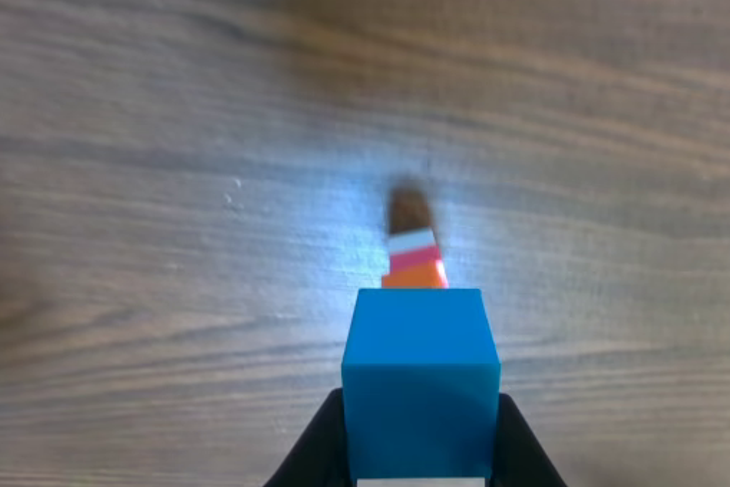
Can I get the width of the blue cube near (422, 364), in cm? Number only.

2.4

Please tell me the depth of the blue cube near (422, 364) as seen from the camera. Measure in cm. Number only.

7.3

